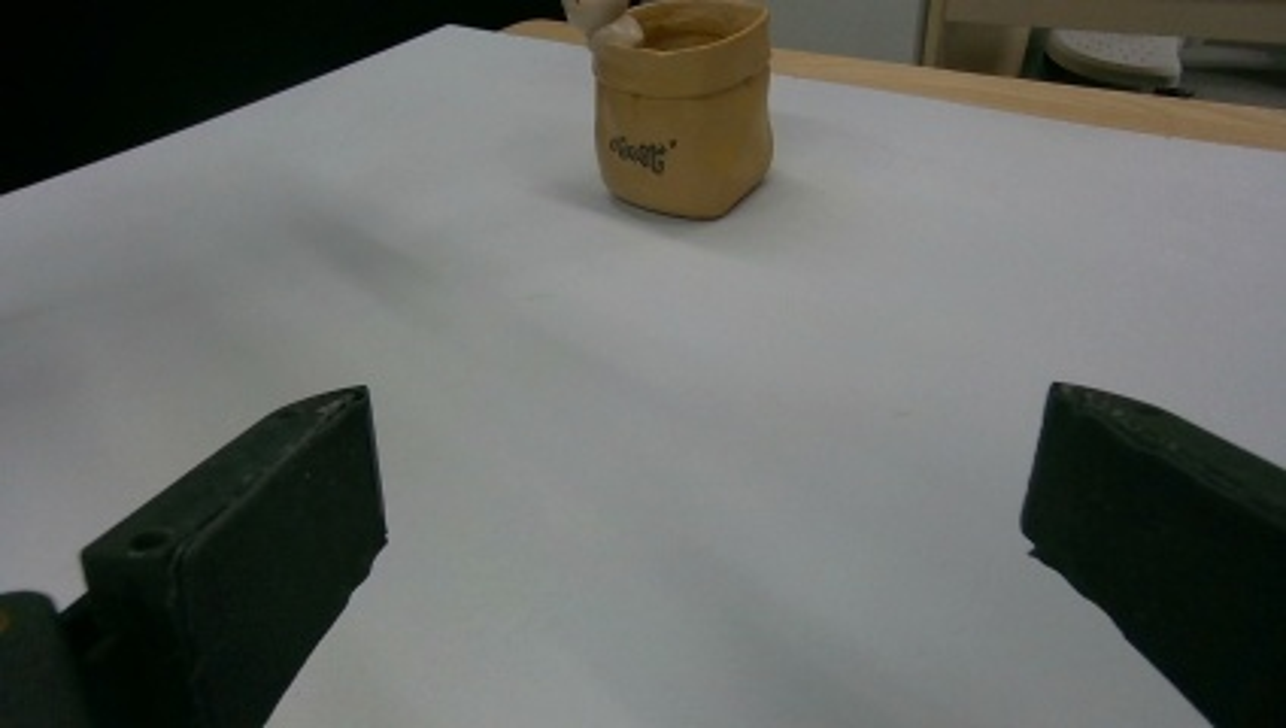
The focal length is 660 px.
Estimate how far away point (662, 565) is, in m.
0.176
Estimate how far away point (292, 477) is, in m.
0.070
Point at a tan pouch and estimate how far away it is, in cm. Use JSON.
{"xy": [680, 113], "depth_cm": 27.3}
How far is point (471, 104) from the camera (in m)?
0.472
